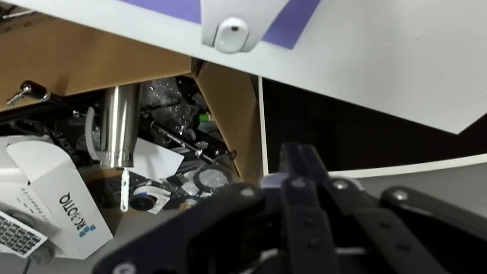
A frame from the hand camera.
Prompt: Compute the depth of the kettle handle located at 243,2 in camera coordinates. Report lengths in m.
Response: 0.178 metres.

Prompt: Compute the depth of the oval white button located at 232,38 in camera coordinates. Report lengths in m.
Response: 0.201 metres.

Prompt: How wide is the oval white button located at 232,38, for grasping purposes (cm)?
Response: 1.8 centimetres.

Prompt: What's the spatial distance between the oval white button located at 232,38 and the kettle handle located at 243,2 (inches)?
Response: 1.0 inches.

